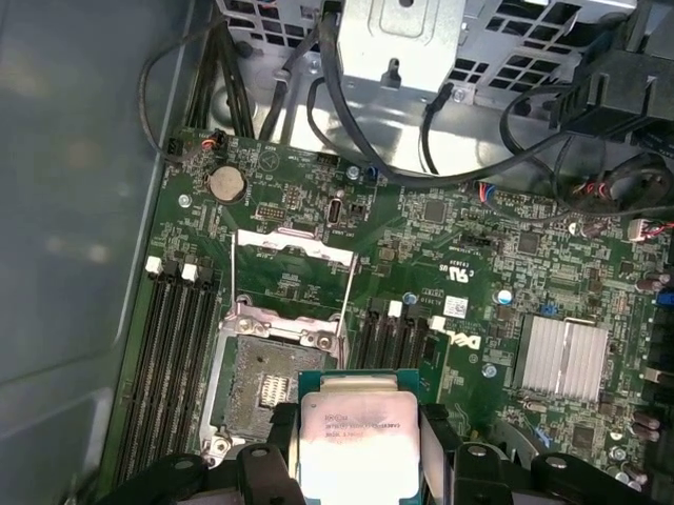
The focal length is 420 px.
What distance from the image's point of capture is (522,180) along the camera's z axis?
0.850ft

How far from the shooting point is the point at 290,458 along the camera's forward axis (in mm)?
118

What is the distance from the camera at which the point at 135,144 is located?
0.214 m

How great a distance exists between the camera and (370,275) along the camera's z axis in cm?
24.5

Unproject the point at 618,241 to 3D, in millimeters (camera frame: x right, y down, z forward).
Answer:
(169, -9, 246)

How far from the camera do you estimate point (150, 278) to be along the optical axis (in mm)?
234

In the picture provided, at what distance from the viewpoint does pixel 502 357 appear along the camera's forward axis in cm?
24.3

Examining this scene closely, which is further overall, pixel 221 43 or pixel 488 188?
pixel 221 43

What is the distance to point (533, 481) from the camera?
10.5cm

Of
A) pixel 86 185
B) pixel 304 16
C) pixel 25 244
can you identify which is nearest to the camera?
pixel 25 244

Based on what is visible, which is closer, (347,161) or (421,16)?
(421,16)

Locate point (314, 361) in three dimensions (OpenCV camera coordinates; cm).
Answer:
(-1.1, 6.0, 23.9)

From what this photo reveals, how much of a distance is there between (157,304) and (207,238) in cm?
4.8

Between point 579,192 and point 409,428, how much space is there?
0.586 feet

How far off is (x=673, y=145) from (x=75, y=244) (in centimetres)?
26.2

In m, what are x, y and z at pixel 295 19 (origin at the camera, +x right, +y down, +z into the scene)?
(-0.021, -0.130, 0.227)

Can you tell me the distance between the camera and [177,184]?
247 mm

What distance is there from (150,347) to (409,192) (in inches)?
6.93

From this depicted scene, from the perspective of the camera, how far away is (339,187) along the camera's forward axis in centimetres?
24.7

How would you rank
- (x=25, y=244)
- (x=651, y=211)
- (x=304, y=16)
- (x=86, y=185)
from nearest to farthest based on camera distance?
(x=25, y=244) < (x=86, y=185) < (x=304, y=16) < (x=651, y=211)

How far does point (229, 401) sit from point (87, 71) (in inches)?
6.98
